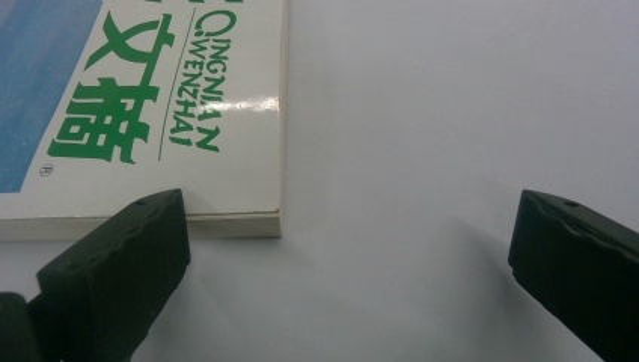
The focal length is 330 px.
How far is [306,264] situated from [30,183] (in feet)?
0.33

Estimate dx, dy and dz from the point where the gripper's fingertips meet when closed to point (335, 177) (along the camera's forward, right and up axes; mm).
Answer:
(20, -2, 8)

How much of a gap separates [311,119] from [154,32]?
8.2 centimetres

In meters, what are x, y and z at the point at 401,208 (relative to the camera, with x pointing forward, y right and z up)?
(0.125, 0.032, -0.011)

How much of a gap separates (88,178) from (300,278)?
8.5 centimetres

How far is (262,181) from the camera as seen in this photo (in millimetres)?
114

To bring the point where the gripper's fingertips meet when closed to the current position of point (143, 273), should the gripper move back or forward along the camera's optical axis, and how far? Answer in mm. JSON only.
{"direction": "back", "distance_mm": 43}

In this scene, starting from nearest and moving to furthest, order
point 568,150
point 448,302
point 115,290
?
point 115,290 < point 448,302 < point 568,150

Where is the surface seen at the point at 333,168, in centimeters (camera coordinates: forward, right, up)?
(13.4, 0.6, 0.5)

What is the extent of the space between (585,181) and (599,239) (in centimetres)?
8.0

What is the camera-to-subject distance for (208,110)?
12.8 cm

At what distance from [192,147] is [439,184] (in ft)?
0.31

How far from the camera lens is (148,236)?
0.07 m

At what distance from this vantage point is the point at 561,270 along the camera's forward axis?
0.07 metres

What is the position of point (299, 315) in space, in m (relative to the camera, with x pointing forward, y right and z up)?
(0.111, -0.007, -0.046)

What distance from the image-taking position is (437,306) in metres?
0.11

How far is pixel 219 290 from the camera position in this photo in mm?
115

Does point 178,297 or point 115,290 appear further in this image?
point 178,297

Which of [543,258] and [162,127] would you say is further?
[162,127]

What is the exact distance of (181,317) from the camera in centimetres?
11.1

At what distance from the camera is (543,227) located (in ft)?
0.25

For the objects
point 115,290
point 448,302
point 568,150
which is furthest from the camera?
point 568,150

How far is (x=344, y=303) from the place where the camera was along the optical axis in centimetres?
11.2

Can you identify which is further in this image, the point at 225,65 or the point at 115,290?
the point at 225,65

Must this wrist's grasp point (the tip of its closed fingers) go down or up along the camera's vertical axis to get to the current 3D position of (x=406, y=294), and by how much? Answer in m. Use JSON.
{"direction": "down", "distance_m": 0.033}

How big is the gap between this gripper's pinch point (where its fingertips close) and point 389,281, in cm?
3.3
